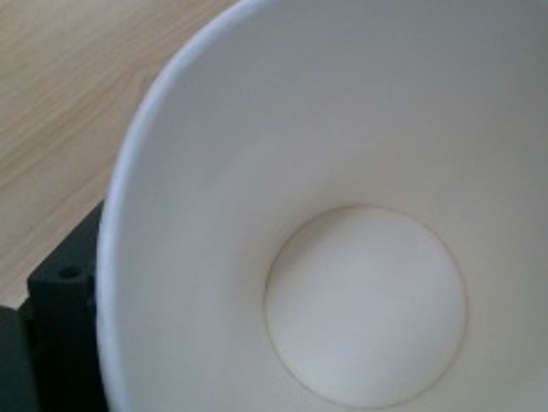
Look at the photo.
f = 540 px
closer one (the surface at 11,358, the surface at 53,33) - the surface at 11,358
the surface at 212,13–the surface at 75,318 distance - 6.0 in
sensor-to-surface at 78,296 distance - 2.8 in
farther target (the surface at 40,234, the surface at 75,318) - the surface at 40,234
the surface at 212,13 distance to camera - 7.8 in
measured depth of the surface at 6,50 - 7.4 in
